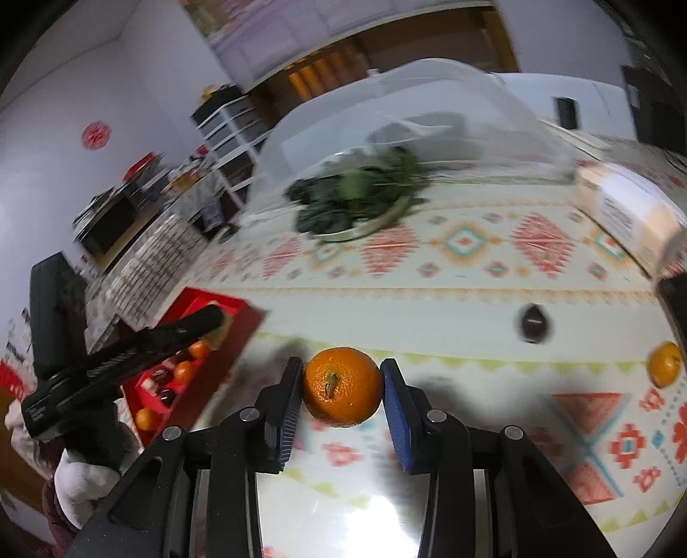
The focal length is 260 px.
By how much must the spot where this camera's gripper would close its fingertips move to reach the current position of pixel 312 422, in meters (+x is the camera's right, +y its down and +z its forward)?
(-0.024, 0.069, 0.073)

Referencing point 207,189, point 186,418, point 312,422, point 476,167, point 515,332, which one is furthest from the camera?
point 207,189

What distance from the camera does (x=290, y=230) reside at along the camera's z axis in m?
0.47

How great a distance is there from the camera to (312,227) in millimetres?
354

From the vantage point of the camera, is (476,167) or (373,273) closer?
(373,273)

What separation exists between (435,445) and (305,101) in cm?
182.2

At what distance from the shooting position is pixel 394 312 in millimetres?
244

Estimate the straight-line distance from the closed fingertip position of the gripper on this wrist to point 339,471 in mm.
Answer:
100

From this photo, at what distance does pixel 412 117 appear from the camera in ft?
1.29

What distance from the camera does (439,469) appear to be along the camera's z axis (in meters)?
0.05

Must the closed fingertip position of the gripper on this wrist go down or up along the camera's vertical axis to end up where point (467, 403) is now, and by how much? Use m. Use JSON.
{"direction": "down", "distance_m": 0.040}

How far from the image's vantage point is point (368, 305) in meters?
0.27

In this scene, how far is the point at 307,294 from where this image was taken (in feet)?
1.05

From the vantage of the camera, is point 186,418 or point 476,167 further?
point 476,167

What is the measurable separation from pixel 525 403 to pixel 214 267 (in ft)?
1.90

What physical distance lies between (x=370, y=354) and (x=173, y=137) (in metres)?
2.35

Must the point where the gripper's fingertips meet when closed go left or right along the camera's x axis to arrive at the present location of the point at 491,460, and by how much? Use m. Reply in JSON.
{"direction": "right", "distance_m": 0.044}

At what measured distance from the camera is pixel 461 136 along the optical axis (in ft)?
1.04

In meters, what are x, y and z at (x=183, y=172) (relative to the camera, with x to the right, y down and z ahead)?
(-1.037, -0.816, 1.380)

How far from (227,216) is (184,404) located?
165.0 centimetres

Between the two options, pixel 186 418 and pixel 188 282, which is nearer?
pixel 186 418

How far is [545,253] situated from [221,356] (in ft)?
1.22

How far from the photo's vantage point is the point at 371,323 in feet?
0.81

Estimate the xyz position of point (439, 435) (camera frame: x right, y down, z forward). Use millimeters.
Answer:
(29, 41, 66)

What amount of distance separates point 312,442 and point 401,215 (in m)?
0.30

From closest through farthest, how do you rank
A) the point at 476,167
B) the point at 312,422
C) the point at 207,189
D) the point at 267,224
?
the point at 312,422 → the point at 476,167 → the point at 267,224 → the point at 207,189

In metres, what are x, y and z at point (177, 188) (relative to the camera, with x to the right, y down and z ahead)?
(-1.026, -0.680, 1.330)
